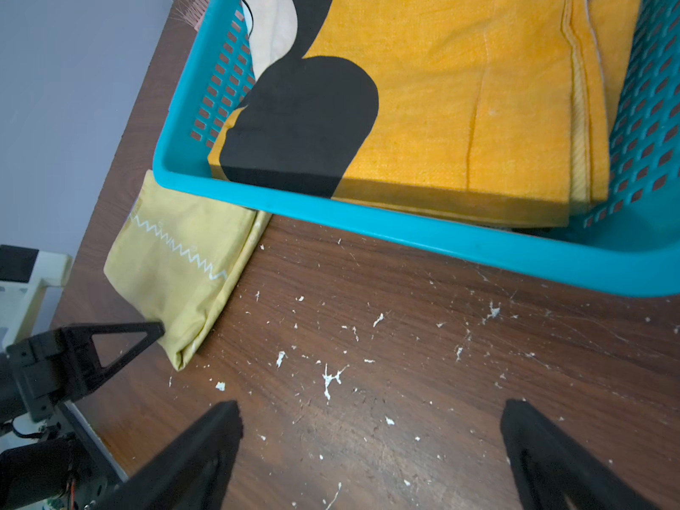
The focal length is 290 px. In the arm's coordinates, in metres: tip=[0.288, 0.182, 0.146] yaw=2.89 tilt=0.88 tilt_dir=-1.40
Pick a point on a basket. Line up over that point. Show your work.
Basket: pixel (667, 238)
Where the gripper would land: (433, 384)
Gap right in the picture: about 0.106 m
Gap up in the picture: about 0.057 m
Picture right, in the arm's axes = (cos(yaw), sin(yaw)) = (cos(2.89), sin(2.89)) = (-0.969, 0.249)
Picture up, in the arm's axes = (-sin(yaw), cos(yaw)) = (-0.249, -0.969)
Move = gap right * picture right + gap up * picture up = 0.106 * (-0.969, 0.249) + 0.057 * (-0.249, -0.969) = (-0.117, -0.029) m
New position = tip + move = (0.288, 0.182) + (-0.117, -0.029) = (0.171, 0.153) m
Length of the move = sqrt((-0.117)^2 + (-0.029)^2) = 0.121 m
Lined up already (within 0.02 m)? 0.121 >= 0.02, so no
